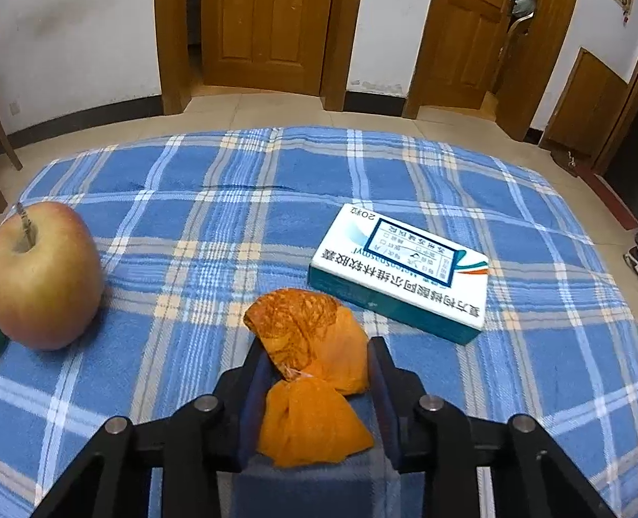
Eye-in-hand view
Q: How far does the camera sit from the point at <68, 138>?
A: I'd say 51.4 inches.
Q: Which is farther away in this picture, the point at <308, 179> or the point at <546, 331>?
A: The point at <308, 179> is further.
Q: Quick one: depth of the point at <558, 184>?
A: It's 58.1 inches away.
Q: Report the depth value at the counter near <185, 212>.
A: I'd say 7.2 inches.
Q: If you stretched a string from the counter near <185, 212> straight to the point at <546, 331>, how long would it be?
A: Around 9.4 inches, point to point.
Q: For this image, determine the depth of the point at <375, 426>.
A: Around 4.5 inches.
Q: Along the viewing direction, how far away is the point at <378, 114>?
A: The depth is 64.2 inches.
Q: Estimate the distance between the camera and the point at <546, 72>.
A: 54.0 inches from the camera.
